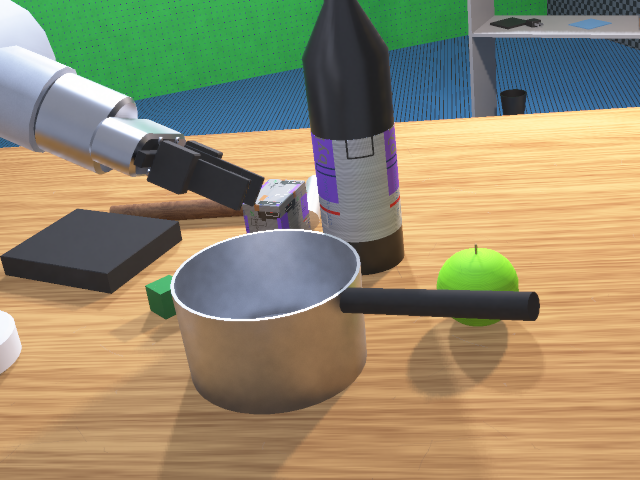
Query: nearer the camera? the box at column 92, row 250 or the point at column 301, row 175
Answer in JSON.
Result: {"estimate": "box at column 92, row 250"}
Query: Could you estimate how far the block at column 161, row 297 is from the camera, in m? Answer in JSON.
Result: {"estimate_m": 0.937}
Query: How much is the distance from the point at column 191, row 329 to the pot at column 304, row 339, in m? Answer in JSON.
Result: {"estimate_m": 0.099}
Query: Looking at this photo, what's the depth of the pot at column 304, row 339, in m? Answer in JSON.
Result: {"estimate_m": 0.756}
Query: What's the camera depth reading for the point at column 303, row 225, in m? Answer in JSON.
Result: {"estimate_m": 1.007}
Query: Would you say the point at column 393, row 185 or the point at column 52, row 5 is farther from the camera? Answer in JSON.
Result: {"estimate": "point at column 52, row 5"}
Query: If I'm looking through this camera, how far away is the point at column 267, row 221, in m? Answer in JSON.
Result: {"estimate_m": 0.961}
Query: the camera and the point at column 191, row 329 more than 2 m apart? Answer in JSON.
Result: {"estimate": false}
